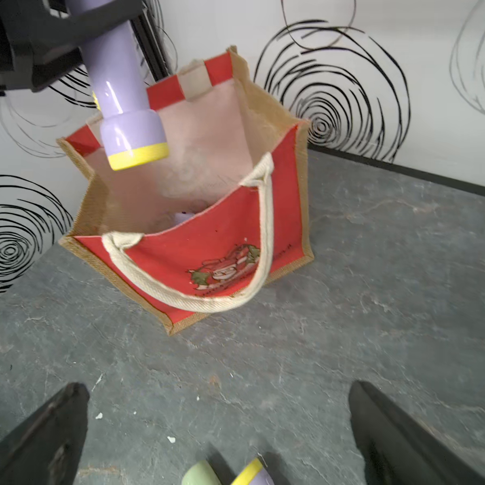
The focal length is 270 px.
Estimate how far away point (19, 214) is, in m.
0.608
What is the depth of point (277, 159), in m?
0.248
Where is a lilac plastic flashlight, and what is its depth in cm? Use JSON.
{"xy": [131, 127], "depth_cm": 19.4}
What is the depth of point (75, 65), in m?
0.194
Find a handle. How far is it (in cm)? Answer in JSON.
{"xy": [118, 241], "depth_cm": 22.6}
